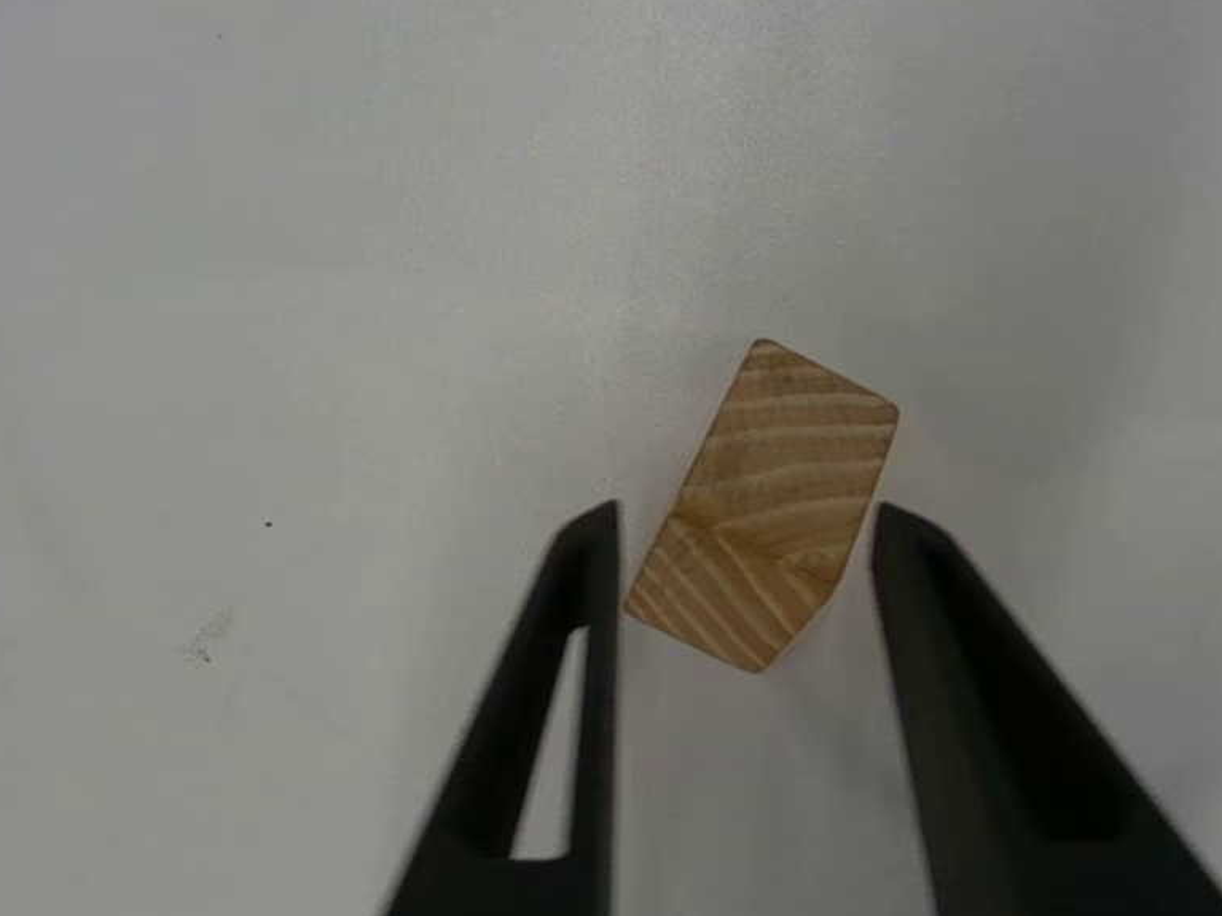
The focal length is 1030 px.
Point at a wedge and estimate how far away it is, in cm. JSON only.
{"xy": [765, 504], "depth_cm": 14.1}
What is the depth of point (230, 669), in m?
0.176
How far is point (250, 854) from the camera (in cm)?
18.5
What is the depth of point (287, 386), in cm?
16.2
